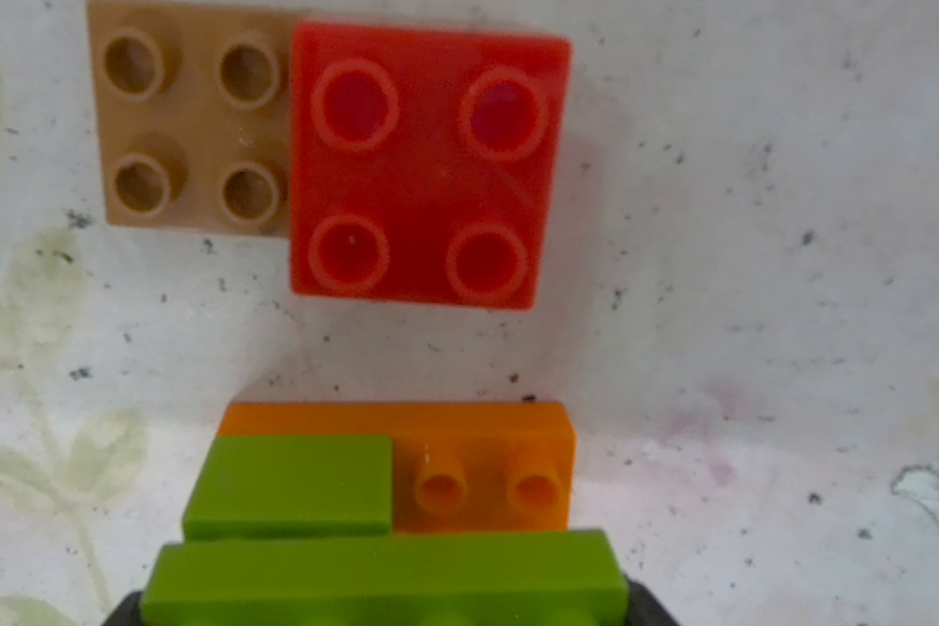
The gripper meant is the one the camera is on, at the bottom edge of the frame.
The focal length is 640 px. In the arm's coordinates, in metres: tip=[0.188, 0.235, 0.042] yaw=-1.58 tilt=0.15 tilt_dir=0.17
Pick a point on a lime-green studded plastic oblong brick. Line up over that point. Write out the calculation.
Lime-green studded plastic oblong brick: at (382, 576)
Going straight down, the gripper lands at: (381, 623)
Gap right in the picture ≈ 0.000 m
Gap up in the picture ≈ 0.013 m
Picture right, in the arm's axes = (cos(yaw), sin(yaw)) = (cos(-1.58), sin(-1.58)) = (-0.009, -1.000)
Picture up, in the arm's axes = (-sin(yaw), cos(yaw)) = (1.000, -0.009)
Move = gap right × picture right + gap up × picture up = 0.000 × (-0.009, -1.000) + 0.013 × (1.000, -0.009) = (0.013, 0.000) m
Goal = tip + move = (0.188, 0.235) + (0.013, 0.000) = (0.201, 0.235) m
Length of the move = √(0.013² + 0.000²) = 0.013 m
Lined up before the move (within 0.02 m)? 0.013 < 0.02, so yes
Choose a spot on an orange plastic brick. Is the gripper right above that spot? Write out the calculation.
Orange plastic brick: at (482, 481)
Going straight down, the gripper lands at: (381, 623)
Gap right in the picture ≈ 0.017 m
Gap up in the picture ≈ 0.007 m
Picture right, in the arm's axes = (cos(yaw), sin(yaw)) = (cos(-1.58), sin(-1.58)) = (-0.009, -1.000)
Picture up, in the arm's axes = (-sin(yaw), cos(yaw)) = (1.000, -0.009)
Move = gap right × picture right + gap up × picture up = 0.017 × (-0.009, -1.000) + 0.007 × (1.000, -0.009) = (0.007, -0.017) m
Goal = tip + move = (0.188, 0.235) + (0.007, -0.017) = (0.195, 0.218) m
Length of the move = √(0.007² + (-0.017)²) = 0.018 m
Lined up (within 0.02 m)? 0.018 < 0.02, so yes
